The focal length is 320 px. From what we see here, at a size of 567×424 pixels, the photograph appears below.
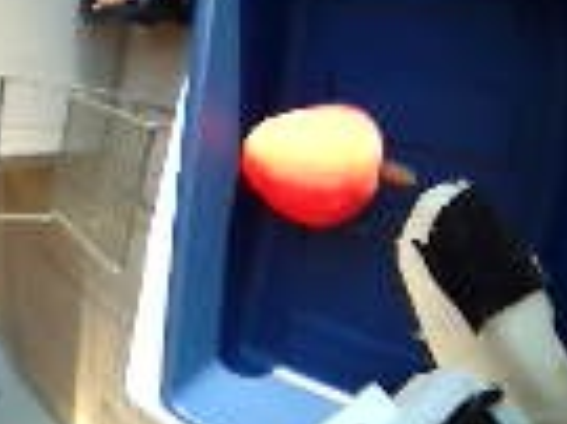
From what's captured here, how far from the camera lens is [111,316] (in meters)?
1.560

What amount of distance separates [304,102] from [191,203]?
4.60 inches

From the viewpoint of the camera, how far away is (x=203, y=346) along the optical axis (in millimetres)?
227

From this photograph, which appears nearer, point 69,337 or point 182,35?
point 182,35

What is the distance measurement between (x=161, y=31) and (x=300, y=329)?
136.0 cm

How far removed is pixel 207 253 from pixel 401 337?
156 millimetres

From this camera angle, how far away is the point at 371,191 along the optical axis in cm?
17.8

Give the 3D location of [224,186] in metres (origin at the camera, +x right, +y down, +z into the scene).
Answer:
(-0.037, -0.016, 0.201)

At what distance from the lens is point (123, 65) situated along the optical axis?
1.272m

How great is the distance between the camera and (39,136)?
100.4cm

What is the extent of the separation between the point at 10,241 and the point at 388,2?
2.969 m

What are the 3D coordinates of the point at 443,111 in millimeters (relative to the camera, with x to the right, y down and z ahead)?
(108, -66, 203)

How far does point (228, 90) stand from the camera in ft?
0.592

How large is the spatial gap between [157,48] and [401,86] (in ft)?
4.264

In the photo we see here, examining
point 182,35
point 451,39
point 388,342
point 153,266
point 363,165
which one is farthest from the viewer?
point 182,35

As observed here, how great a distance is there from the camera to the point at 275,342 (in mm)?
265

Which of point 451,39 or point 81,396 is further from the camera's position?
point 81,396

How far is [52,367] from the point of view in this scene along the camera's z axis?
6.645ft

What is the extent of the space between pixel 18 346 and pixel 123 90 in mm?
2904

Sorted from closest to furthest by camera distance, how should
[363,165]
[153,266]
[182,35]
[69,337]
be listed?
[363,165]
[153,266]
[182,35]
[69,337]

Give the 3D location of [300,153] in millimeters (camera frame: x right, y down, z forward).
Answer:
(9, -30, 166)

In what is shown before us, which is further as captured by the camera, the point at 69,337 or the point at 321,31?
the point at 69,337

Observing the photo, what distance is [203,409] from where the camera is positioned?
204 mm
